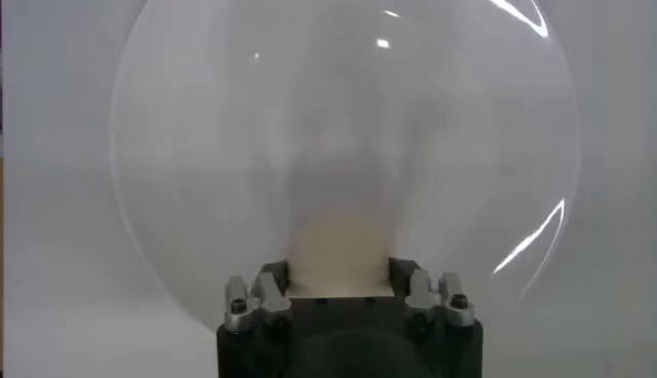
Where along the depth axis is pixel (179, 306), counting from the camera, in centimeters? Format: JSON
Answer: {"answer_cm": 23.5}
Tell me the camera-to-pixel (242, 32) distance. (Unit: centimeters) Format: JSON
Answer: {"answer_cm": 24.0}
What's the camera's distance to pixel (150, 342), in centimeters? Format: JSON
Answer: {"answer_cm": 23.4}
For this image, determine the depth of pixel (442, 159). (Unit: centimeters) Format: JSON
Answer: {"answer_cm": 25.6}
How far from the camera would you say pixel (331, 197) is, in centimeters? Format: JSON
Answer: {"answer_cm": 24.6}
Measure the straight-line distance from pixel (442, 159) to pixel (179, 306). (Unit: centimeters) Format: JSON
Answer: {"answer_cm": 21.7}
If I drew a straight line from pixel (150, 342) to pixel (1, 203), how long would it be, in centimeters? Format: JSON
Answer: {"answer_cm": 13.7}
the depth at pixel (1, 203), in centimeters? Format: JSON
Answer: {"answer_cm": 22.9}
